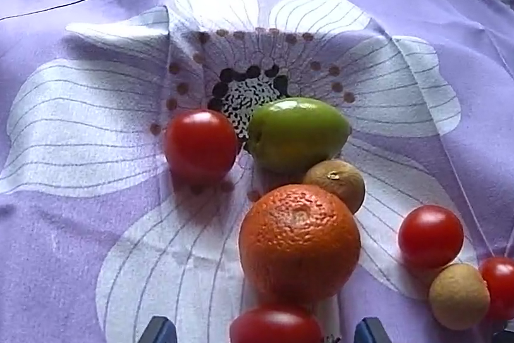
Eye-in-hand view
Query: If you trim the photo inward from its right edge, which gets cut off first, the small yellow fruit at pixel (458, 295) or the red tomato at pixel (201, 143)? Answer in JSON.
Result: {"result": "the small yellow fruit"}
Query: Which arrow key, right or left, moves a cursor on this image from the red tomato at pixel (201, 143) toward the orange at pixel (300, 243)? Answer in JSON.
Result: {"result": "right"}
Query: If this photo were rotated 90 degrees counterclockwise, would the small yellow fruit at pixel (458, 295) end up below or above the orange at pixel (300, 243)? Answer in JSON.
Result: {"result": "above"}
